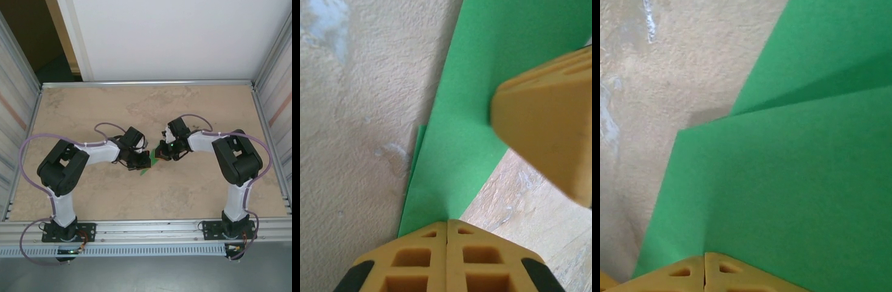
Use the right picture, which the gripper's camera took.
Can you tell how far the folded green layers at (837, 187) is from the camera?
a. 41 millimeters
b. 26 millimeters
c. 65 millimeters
c
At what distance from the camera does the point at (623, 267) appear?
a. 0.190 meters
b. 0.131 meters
b
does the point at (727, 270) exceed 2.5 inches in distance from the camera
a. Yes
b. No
a
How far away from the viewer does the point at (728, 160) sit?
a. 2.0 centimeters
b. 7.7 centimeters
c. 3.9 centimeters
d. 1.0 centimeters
b
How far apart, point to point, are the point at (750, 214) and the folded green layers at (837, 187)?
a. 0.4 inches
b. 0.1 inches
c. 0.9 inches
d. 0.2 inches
c
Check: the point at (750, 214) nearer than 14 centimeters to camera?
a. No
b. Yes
b
